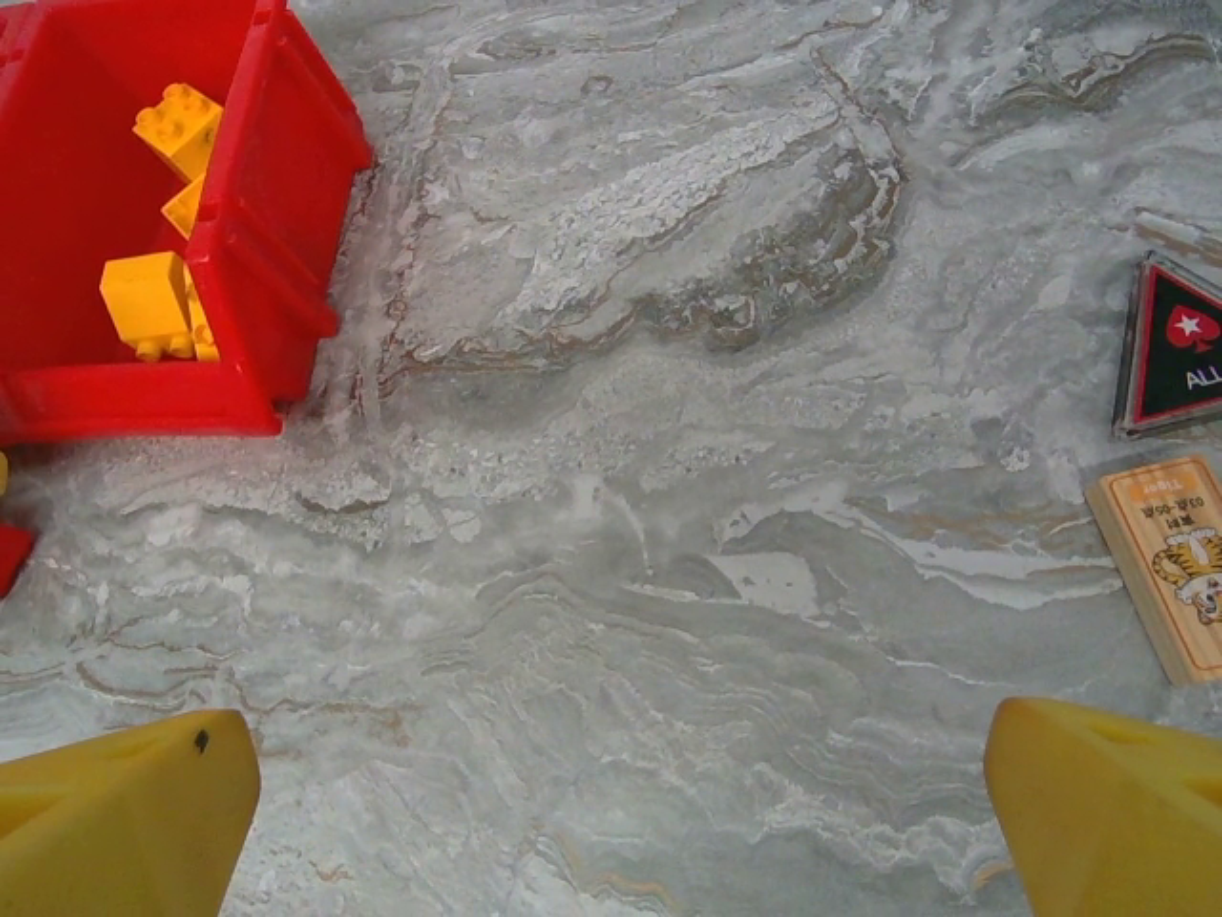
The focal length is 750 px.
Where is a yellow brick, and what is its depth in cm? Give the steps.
Position in the image: (180, 128)
Endpoints: (160, 155), (212, 101)
Span in pixels = √((212 - 160)² + (155 - 101)²) = 75 px
Real span ≈ 3.2 cm
Distance = focal length × real span / span in pixels = 750 × 3.2 / 75 = 32.0 cm
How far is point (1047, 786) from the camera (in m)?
0.081
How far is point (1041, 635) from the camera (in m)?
0.220
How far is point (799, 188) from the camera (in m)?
0.293
